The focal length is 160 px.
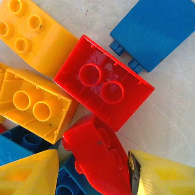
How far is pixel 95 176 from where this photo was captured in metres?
0.088

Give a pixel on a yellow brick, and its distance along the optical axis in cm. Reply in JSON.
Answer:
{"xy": [33, 103], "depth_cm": 10.2}

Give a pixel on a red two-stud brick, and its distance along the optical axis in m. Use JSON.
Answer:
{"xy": [104, 83], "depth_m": 0.090}

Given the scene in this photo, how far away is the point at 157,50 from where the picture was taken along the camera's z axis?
0.283ft

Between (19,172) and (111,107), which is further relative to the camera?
(111,107)

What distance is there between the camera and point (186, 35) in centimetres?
8.3

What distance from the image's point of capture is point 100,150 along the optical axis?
8.6 centimetres

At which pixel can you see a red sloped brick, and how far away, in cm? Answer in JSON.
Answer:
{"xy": [96, 156], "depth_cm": 8.6}

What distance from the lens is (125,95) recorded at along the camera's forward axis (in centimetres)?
8.8

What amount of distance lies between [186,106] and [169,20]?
5.3 centimetres

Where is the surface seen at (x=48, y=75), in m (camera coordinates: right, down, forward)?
(-0.033, -0.015, 0.107)

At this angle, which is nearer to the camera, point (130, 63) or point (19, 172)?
point (19, 172)

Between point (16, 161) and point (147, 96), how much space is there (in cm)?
7.2

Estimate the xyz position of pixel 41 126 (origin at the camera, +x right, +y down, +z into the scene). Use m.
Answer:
(-0.037, 0.020, 0.104)

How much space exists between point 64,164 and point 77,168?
0.65 inches

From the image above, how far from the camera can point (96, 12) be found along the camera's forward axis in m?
0.105

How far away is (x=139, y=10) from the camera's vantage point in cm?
8.5

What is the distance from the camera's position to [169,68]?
0.101 m

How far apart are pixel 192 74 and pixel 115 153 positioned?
0.067 meters
